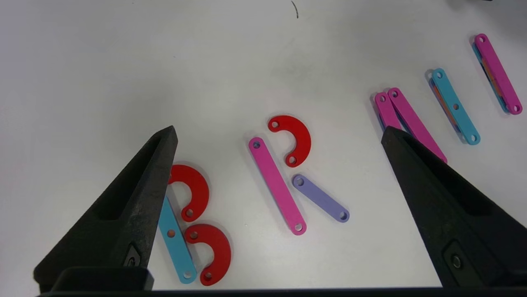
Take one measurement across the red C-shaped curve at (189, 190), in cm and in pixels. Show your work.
Real span: about 6.5 cm
Edges: (179, 164), (200, 215)
Apparent span = sqrt((200 - 179)^2 + (215 - 164)^2) = 55 px
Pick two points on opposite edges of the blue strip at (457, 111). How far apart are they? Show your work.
Real span: about 11.9 cm
Edges: (435, 69), (475, 144)
Apparent span = sqrt((475 - 435)^2 + (144 - 69)^2) = 85 px
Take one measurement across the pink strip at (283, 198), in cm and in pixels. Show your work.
Real span: about 13.1 cm
Edges: (252, 138), (301, 233)
Apparent span = sqrt((301 - 252)^2 + (233 - 138)^2) = 107 px
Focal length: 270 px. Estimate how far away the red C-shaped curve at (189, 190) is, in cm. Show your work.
Distance = focal length * real span / apparent span = 270 * 6.5 / 55 = 31.9 cm
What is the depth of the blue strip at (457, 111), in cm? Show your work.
Distance = focal length * real span / apparent span = 270 * 11.9 / 85 = 37.8 cm
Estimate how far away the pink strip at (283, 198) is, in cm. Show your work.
Distance = focal length * real span / apparent span = 270 * 13.1 / 107 = 33.1 cm
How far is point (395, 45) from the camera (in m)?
0.38
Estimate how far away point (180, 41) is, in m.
0.35
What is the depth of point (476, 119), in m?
0.39
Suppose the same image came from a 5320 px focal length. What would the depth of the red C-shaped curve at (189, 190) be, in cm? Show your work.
Distance = focal length * real span / apparent span = 5320 * 6.5 / 55 = 628.7 cm
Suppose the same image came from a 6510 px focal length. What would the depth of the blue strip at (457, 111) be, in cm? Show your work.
Distance = focal length * real span / apparent span = 6510 * 11.9 / 85 = 911.4 cm
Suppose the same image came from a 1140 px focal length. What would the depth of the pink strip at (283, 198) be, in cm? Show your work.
Distance = focal length * real span / apparent span = 1140 * 13.1 / 107 = 139.6 cm
